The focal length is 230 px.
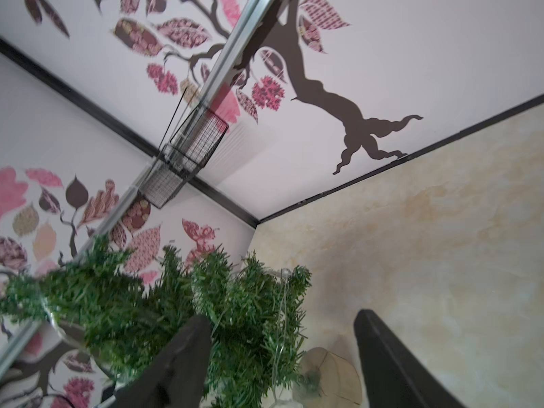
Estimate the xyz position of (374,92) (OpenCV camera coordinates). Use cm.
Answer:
(22.3, -22.5, 47.6)

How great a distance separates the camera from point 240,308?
245 mm

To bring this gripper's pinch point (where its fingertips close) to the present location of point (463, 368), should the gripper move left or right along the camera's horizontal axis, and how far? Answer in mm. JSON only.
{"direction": "right", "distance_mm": 218}

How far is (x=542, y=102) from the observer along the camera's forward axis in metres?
0.342

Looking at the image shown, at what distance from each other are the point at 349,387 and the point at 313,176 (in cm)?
50.1

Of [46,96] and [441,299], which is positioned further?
[46,96]

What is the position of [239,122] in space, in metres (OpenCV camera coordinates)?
(-0.090, -0.218, 0.648)

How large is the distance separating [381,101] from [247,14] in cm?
31.7

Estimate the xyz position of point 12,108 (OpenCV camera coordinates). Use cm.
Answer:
(-72.9, -25.0, 67.1)

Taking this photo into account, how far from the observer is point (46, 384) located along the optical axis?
1.923 feet

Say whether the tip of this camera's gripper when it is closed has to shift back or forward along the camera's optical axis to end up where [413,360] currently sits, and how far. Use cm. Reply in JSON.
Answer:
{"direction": "back", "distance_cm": 3.1}

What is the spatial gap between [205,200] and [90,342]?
0.733 m

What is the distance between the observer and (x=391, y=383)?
0.227 feet

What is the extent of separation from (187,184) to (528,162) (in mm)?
924

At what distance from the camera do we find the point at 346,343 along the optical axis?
1.294ft

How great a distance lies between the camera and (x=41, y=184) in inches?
26.31

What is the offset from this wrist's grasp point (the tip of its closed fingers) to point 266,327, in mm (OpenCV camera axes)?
(-11, 67, 136)

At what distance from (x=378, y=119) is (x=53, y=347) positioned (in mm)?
947

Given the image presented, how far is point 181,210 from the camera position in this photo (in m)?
0.872

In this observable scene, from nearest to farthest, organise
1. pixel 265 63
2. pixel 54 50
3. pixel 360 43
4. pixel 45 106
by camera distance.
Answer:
pixel 360 43 < pixel 265 63 < pixel 54 50 < pixel 45 106

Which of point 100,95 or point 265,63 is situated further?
point 100,95

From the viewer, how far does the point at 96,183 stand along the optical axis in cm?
74.1

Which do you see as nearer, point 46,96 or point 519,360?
point 519,360

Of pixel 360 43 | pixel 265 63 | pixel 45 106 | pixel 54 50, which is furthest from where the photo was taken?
pixel 45 106

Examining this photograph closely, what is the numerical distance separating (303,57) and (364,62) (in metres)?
0.125

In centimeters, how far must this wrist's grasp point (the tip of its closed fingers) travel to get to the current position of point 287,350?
16.0

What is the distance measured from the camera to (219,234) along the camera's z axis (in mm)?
932
